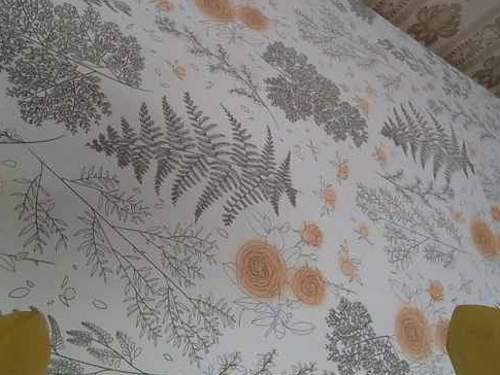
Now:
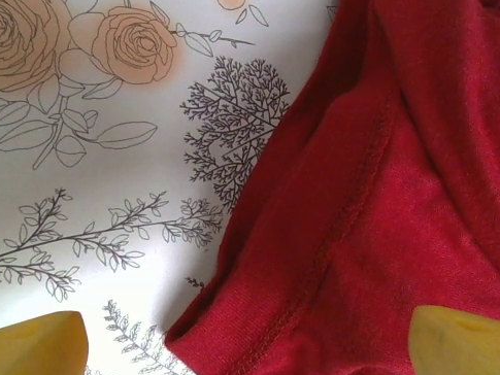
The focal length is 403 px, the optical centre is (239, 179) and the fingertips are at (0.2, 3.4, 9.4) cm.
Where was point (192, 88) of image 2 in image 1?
[330, 310]
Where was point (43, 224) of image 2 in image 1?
[265, 365]
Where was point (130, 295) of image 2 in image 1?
out of view
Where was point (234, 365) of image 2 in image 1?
out of view
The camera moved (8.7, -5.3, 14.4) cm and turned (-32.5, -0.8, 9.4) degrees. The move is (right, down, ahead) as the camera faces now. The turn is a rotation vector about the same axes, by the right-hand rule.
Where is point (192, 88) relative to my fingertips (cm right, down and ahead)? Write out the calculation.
In image 1: (330, 310)
Lens distortion: small
Corrected for the turn = (330, 310) rotated by (32.5, 0.8, -9.4) degrees = (336, 59)
Parallax in x = 336 - 192 = 144 px
Pixels from centre = 336 - 239 = 97 px
Depth = (focal length × move right - pixels from centre × move ahead) / parallax = (403 × 8.7 - 97 × 14.4) / 144 = (3506.1 - 1396.8) / 144 = 2109.3 / 144 = 14.6 cm
Right of the camera = (x - centre x) × depth / focal length = (192 - 239) × 14.6 / 403 = -1.7 cm
Down from the camera = (y - centre y) × depth / focal length = (88 - 179) × 14.6 / 403 = -3.3 cm
From the fingertips = (right, down, depth) - fingertips = (-1.7, -3.3, 14.6) - (0.2, 3.4, 9.4) = (-1.9, -6.7, 5.2) cm
Between the fingers? no
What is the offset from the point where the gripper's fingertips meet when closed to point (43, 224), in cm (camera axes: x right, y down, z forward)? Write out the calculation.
In image 1: (265, 365)
Lens distortion: small
Corrected for the turn = (265, 365) rotated by (32.5, 0.8, -9.4) degrees = (278, 119)
Parallax in x = 278 - 43 = 235 px
Pixels from centre = 278 - 239 = 39 px
Depth = (focal length × move right - pixels from centre × move ahead) / parallax = (403 × 8.7 - 39 × 14.4) / 235 = (3506.1 - 561.6) / 235 = 2944.5 / 235 = 12.5 cm
Right of the camera = (x - centre x) × depth / focal length = (43 - 239) × 12.5 / 403 = -6.1 cm
Down from the camera = (y - centre y) × depth / focal length = (224 - 179) × 12.5 / 403 = 1.4 cm
From the fingertips = (right, down, depth) - fingertips = (-6.1, 1.4, 12.5) - (0.2, 3.4, 9.4) = (-6.3, -2.0, 3.1) cm
Between the fingers? no
